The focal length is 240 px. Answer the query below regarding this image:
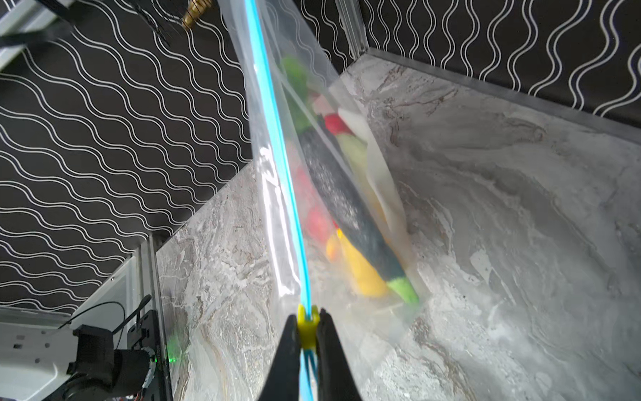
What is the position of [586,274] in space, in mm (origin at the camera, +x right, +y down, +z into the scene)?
(277, 72, 267)

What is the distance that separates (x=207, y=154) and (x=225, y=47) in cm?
23.3

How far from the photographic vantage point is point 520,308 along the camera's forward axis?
27.5 centimetres

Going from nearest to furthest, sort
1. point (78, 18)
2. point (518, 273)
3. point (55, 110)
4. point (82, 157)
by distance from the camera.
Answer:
point (518, 273)
point (78, 18)
point (55, 110)
point (82, 157)

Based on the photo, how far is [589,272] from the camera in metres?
0.27

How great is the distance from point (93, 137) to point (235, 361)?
0.47 m

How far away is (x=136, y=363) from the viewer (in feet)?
1.27

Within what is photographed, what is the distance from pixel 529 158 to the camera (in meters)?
0.34

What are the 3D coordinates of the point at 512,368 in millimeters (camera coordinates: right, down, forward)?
(193, 159, 258)

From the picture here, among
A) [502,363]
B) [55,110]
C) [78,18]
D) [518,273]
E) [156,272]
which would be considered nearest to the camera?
[502,363]

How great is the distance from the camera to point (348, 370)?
0.07 meters

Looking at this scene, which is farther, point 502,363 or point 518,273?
point 518,273

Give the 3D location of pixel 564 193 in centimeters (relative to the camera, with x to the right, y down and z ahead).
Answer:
(29.4, -0.8, 30.5)

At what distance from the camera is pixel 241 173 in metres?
0.57

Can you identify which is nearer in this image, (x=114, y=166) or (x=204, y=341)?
(x=204, y=341)

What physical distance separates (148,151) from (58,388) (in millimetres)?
387

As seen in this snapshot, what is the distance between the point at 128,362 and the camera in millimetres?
376

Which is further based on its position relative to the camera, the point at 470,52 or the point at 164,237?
the point at 164,237

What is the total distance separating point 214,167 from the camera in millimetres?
607

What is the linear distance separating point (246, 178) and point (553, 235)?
52.9 centimetres

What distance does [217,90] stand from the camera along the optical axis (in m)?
0.51

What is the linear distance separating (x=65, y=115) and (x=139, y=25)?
0.649ft

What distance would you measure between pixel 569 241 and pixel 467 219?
97mm
